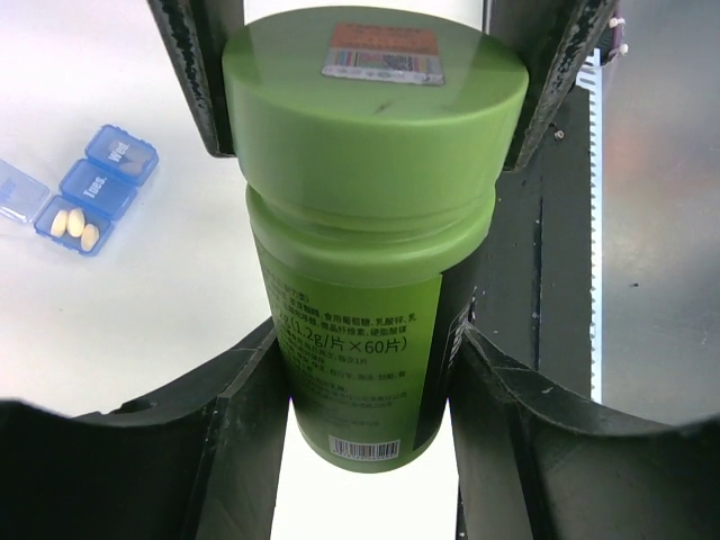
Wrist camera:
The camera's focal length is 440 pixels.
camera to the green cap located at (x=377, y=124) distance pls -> About 5.3 cm.
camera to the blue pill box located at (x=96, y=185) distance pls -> About 28.7 cm.
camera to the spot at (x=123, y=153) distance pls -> About 29.4 cm.
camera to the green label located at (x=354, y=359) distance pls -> About 8.8 cm.
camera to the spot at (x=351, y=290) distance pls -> About 7.4 cm.
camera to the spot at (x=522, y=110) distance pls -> About 7.4 cm.
